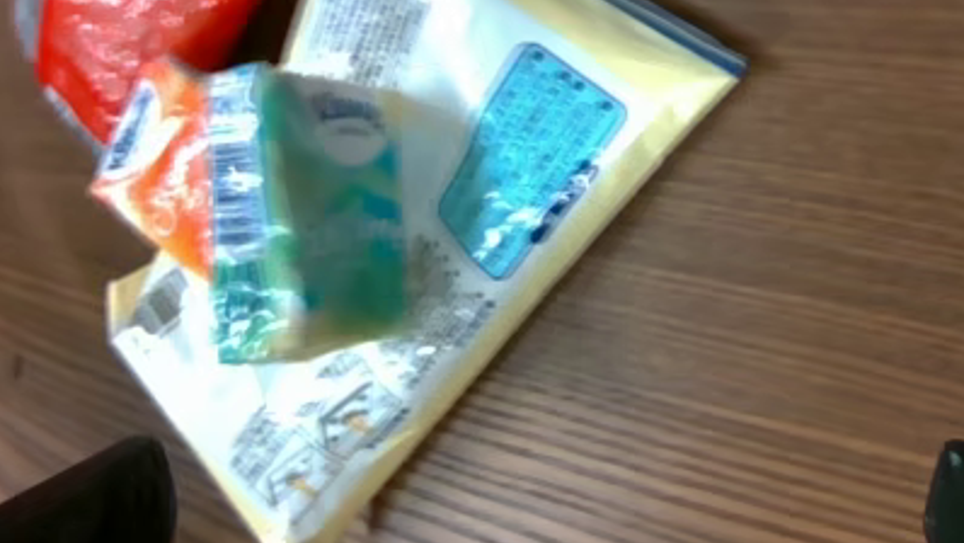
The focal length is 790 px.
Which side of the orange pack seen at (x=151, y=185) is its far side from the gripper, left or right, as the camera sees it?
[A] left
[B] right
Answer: [A] left
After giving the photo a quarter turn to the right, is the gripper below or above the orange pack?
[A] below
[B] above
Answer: [A] below
